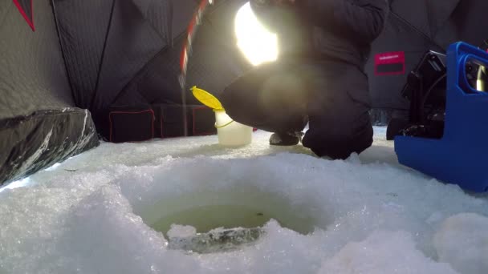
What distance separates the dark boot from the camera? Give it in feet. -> 6.8 feet
